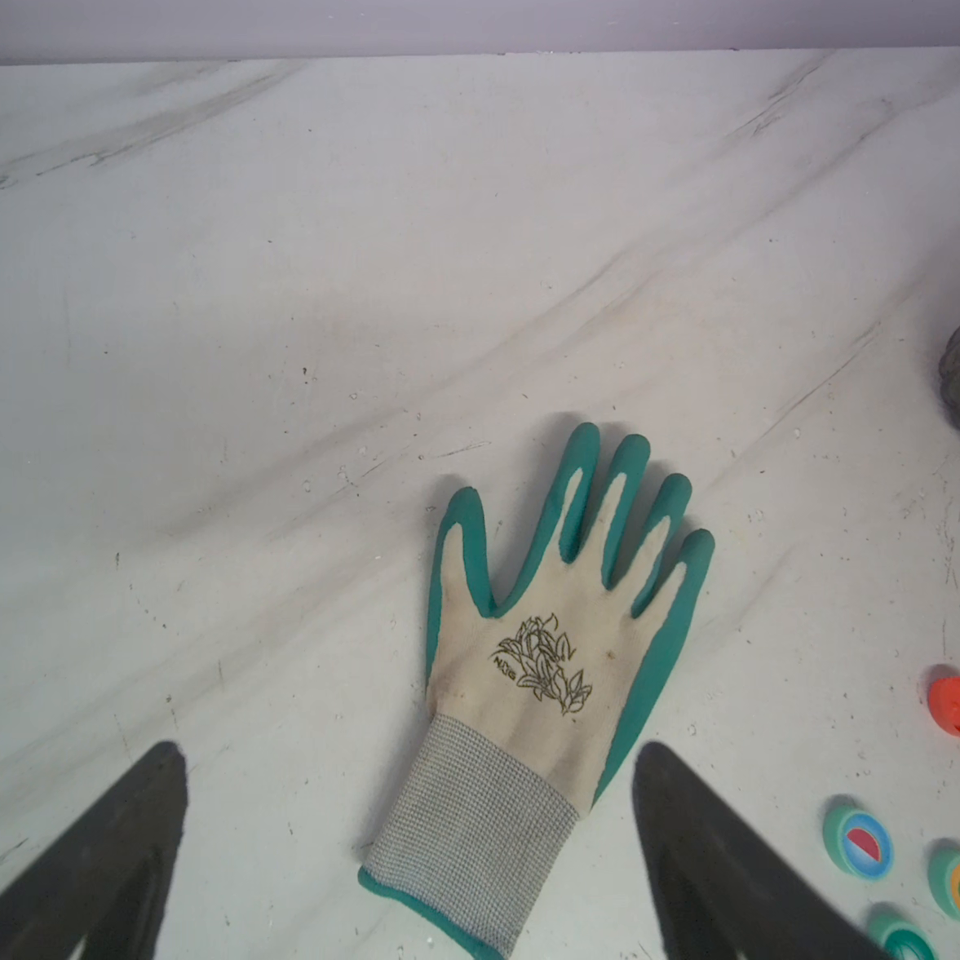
Moving straight along its axis, the tool tip reaches the level of the glove at (x=546, y=672) after 5in.
